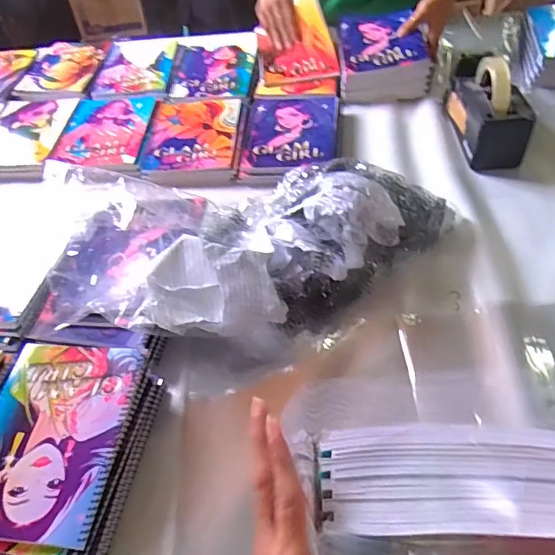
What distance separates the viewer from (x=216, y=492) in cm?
48.1

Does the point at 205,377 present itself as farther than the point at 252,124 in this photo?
No

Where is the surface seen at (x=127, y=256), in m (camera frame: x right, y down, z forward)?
(-0.192, -0.027, 0.632)

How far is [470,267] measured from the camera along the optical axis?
630 millimetres

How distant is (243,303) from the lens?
55.0cm

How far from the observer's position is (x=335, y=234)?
2.009 ft

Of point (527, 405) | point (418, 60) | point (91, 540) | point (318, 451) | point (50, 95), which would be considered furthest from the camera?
point (50, 95)

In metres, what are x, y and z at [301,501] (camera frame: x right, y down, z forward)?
(0.014, 0.128, 0.279)

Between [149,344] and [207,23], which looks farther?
[207,23]

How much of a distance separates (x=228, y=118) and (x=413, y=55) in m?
0.336

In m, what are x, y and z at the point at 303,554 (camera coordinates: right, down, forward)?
(0.014, 0.153, 0.271)

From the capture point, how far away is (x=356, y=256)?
60.2 cm

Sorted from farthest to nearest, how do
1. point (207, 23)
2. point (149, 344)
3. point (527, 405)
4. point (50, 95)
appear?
1. point (207, 23)
2. point (50, 95)
3. point (149, 344)
4. point (527, 405)

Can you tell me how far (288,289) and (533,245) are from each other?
333 mm

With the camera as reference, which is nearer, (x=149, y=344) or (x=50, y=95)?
(x=149, y=344)

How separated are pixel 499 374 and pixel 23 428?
19.50 inches

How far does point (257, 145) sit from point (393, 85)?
0.884 feet

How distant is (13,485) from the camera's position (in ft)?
1.507

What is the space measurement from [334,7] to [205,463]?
94.3 centimetres

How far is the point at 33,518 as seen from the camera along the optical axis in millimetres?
438

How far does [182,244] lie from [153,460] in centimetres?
23.6

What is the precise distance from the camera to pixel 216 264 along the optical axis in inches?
21.67

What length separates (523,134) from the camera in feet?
2.314
